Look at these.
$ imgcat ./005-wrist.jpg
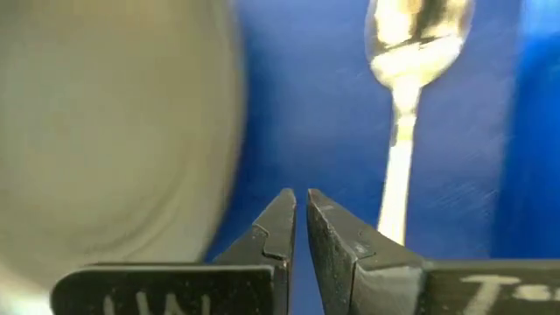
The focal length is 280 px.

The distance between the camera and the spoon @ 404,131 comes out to 5 inches.
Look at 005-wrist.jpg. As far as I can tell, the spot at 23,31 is 7 inches from the camera.
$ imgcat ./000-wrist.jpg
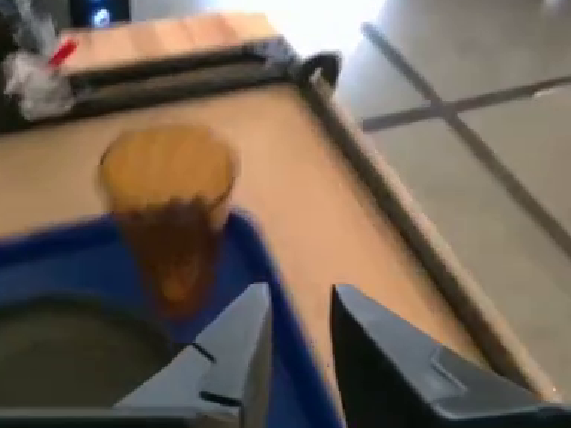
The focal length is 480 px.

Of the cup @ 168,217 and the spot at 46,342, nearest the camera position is the cup @ 168,217.
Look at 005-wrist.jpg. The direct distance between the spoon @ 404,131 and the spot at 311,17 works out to 3 inches.
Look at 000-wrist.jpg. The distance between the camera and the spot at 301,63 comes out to 28 inches.
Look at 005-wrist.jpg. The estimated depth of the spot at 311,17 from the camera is 6 inches.
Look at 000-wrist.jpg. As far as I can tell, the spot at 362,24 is 109 inches from the camera.
